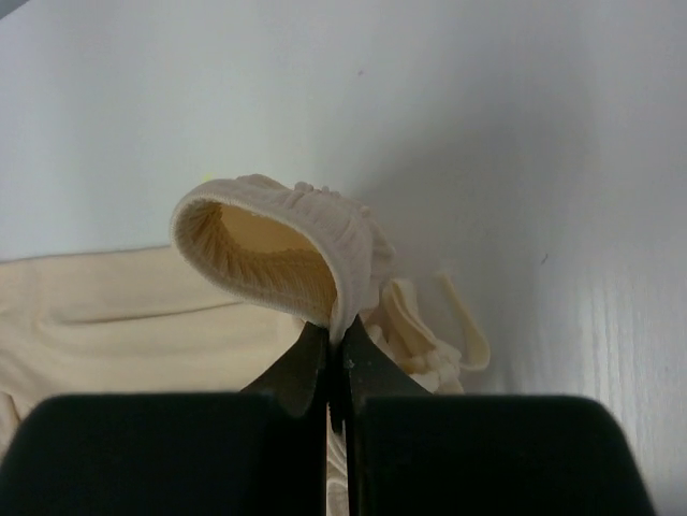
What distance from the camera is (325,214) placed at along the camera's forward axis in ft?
0.406

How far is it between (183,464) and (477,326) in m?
0.216

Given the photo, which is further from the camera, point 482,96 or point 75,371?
point 75,371

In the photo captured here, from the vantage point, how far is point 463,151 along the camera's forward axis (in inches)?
8.76

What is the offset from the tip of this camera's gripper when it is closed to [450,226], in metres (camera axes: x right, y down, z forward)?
(0.061, -0.039, 0.080)

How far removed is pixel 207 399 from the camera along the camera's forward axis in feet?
0.113

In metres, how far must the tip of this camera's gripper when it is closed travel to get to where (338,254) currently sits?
0.038

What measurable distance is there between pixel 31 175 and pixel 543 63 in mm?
438

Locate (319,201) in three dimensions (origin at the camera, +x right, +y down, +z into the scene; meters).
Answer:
(-0.007, -0.017, 0.126)

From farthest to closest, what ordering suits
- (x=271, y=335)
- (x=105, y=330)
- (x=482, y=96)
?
(x=105, y=330), (x=271, y=335), (x=482, y=96)

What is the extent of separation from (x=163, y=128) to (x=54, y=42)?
0.506 ft

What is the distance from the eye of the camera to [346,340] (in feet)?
0.371

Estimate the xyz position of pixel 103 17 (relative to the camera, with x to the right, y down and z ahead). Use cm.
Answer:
(-19.0, -19.3, 33.2)

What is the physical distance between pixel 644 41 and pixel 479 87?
2.79 inches

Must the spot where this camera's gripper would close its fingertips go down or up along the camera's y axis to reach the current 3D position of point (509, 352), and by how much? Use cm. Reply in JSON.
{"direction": "down", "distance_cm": 2.9}

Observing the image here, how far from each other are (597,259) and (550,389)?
0.232ft

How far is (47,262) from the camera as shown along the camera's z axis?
397mm

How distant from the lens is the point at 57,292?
0.394 meters

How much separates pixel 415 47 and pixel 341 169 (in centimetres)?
7.8

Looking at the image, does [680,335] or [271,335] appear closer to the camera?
[680,335]

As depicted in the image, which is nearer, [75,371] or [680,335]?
[680,335]

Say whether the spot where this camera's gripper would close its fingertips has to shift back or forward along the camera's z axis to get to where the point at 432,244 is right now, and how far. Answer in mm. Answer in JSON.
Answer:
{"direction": "forward", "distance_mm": 86}

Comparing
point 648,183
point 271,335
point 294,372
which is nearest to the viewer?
point 294,372

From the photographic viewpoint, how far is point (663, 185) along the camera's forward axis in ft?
0.612

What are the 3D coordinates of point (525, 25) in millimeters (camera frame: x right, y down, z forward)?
(90, -114, 204)

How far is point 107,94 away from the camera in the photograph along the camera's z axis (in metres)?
0.337

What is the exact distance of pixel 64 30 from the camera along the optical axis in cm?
35.3
